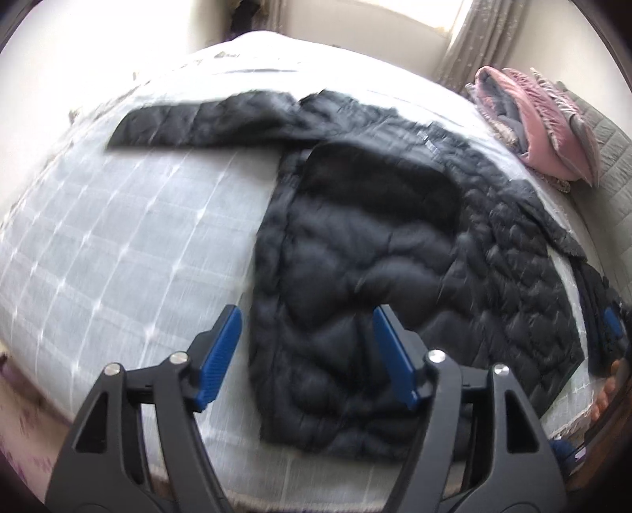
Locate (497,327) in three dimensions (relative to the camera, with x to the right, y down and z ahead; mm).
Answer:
(222, 89, 205)

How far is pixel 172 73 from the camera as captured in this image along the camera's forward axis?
1.769 feet

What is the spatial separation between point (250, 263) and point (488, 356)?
0.267m

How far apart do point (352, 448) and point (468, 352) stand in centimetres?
12.9

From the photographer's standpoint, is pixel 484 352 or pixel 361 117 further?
pixel 361 117

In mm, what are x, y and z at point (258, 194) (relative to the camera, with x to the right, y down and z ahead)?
(-57, -69, 289)

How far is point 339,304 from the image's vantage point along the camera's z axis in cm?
18.5

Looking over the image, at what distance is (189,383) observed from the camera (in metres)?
0.065

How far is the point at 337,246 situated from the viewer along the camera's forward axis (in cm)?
21.3

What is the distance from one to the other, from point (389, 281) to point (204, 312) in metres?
0.161

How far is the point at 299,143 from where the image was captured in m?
0.306

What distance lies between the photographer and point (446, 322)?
178 mm

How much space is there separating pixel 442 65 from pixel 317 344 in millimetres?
2760

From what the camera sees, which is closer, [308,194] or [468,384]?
[468,384]

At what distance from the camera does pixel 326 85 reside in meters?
0.614

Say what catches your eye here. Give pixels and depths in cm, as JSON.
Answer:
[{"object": "bed", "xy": [118, 244], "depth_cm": 21.0}, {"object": "jacket", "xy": [375, 252], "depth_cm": 21.4}]

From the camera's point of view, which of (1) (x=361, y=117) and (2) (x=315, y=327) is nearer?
(2) (x=315, y=327)

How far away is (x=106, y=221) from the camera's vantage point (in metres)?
0.220
